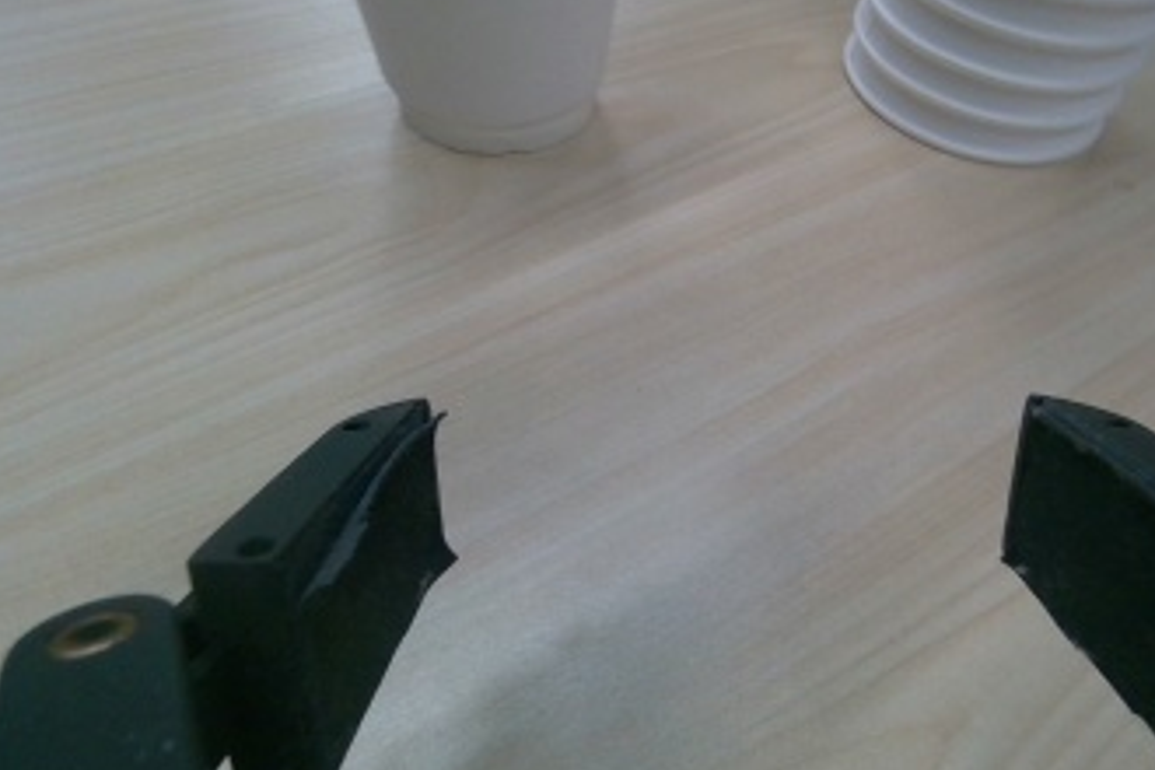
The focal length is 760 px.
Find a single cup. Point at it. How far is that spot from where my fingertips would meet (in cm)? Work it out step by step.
Where the fingertips would meet: at (716, 442), depth ≈ 11.4 cm
Single cup: at (488, 54), depth ≈ 18.9 cm
Ahead = object depth - fingertip depth = 18.9 - 11.4 = 7.5 cm
Right of the fingertips ≈ -5.0 cm
Down from the fingertips ≈ -9.2 cm
Total distance = sqrt(ahead^2 + right^2 + down^2) = sqrt(7.5^2 + (-5.0)^2 + (-9.2)^2) = 12.9 cm
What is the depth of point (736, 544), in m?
0.155
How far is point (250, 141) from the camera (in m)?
0.212
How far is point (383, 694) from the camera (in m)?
0.133
